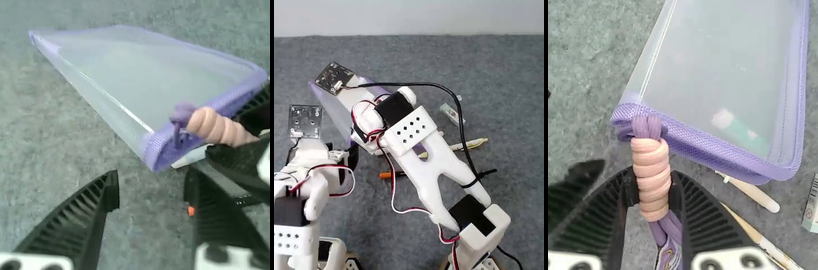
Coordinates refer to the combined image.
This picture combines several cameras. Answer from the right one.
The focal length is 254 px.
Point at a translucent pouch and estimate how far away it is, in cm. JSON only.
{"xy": [728, 73], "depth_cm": 26.2}
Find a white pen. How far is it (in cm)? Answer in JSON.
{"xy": [751, 194], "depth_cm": 27.1}
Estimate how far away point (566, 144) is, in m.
0.257
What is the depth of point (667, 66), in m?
0.255
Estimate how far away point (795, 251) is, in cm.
28.2
